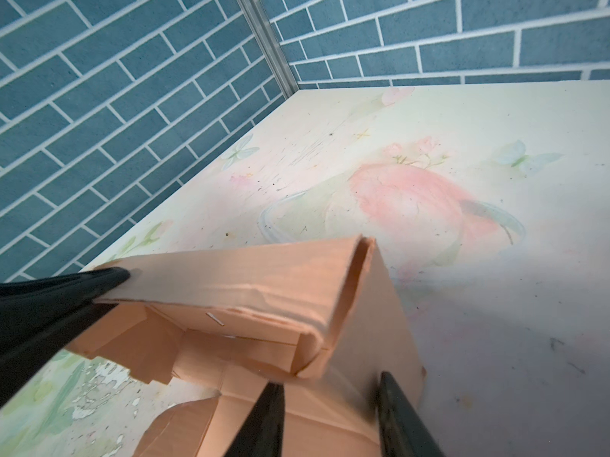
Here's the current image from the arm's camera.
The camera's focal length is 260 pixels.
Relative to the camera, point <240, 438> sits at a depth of 6.6 cm.
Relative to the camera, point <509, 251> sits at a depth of 16.4 cm.
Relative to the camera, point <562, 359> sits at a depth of 11.7 cm.
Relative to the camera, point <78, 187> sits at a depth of 53.2 cm.
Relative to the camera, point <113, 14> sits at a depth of 48.9 cm.
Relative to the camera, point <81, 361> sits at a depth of 32.3 cm.
